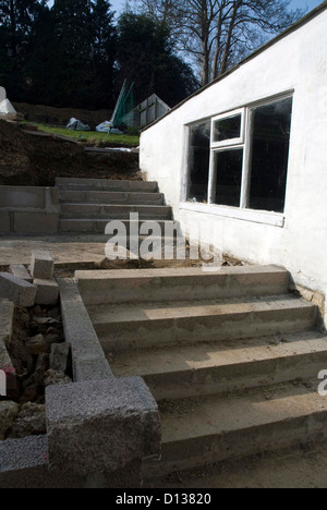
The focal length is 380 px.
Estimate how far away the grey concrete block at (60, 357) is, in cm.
272.1
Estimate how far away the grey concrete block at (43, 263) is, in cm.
380.1
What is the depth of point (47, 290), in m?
3.631
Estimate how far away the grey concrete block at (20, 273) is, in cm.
390.0
